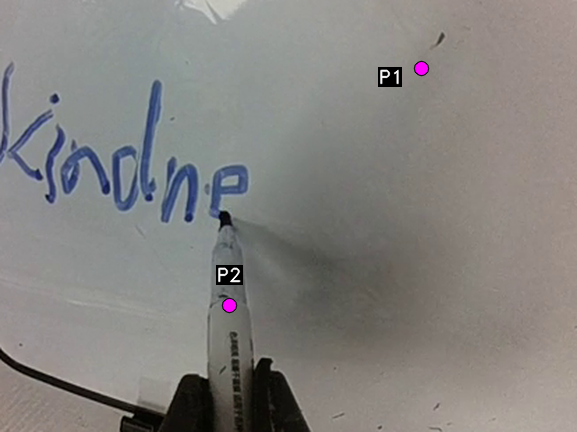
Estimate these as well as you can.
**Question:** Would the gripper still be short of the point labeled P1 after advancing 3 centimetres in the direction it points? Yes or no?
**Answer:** Yes

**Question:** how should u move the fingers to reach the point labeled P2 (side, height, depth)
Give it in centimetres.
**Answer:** Left by 0.2 centimetres, up by 1.2 centimetres, forward by 1.6 centimetres

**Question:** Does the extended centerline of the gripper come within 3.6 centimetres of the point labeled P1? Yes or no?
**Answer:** No

